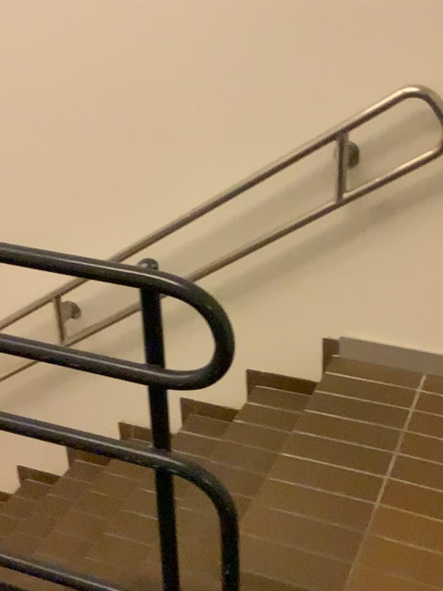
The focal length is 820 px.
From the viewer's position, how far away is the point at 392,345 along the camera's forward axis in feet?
8.47

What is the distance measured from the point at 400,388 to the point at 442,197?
23.7 inches

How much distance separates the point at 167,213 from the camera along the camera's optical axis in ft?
8.88

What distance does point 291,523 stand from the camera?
2.02 meters

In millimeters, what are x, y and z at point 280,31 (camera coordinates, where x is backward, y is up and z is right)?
(-2239, 721, 160)

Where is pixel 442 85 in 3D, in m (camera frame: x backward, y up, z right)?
(-2.13, 0.55, 0.58)

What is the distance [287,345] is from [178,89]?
89 centimetres

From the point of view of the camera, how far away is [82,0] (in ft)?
7.99

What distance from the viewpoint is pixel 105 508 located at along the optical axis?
115 inches

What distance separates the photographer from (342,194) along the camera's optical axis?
239cm

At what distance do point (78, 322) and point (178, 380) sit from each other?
63.6 inches

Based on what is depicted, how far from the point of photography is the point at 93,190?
9.05 feet

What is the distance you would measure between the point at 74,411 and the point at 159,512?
5.76ft

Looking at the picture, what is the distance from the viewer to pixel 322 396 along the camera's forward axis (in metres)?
2.52

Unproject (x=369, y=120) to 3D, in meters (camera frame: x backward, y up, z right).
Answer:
(-2.25, 0.48, 0.41)

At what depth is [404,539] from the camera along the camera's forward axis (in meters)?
1.94
